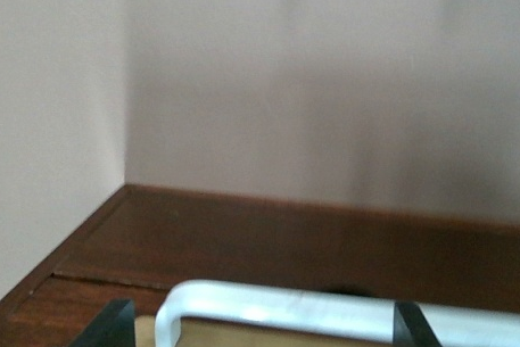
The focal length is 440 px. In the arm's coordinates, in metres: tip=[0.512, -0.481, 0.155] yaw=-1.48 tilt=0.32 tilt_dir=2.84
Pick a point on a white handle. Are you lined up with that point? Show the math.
White handle: at (517, 337)
Spot straight below the gripper: (270, 297)
Offset right in the image ≈ 0.096 m
Offset up in the image ≈ -0.011 m
Image right, in the arm's axes = (cos(yaw), sin(yaw)) = (cos(-1.48), sin(-1.48)) = (0.091, -0.996)
Image up, in the arm's axes = (-sin(yaw), cos(yaw)) = (0.996, 0.091)
Move = offset right × image right + offset up × image up = 0.096 × (0.091, -0.996) + (-0.011) × (0.996, 0.091) = (-0.002, -0.097) m
Goal = tip + move = (0.512, -0.481) + (-0.002, -0.097) = (0.510, -0.578) m
Distance to move = √((-0.002)² + (-0.097)²) = 0.097 m
Lined up (within 0.02 m)? 0.097 ≥ 0.02, so no
